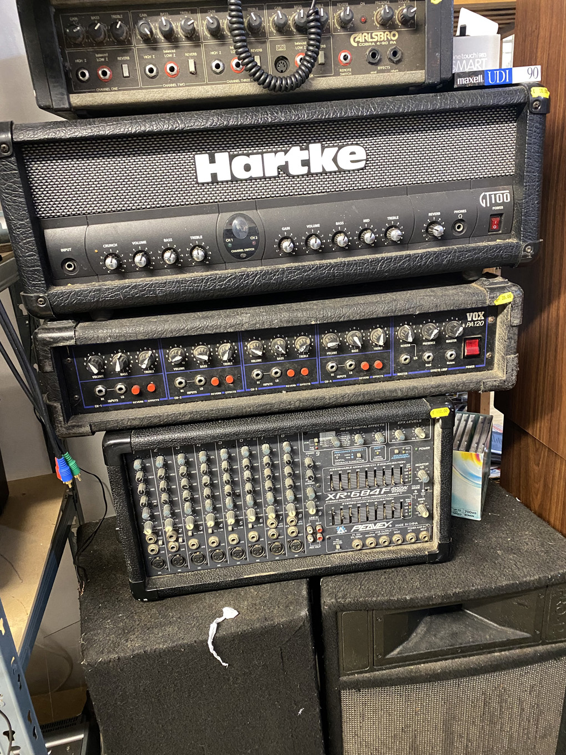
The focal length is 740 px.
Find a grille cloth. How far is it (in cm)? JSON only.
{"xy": [177, 182], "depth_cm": 89.2}
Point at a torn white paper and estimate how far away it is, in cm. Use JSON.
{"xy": [213, 628], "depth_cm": 95.3}
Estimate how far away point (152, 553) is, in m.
1.013
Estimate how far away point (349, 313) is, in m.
0.934
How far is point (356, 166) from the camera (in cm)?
91.0
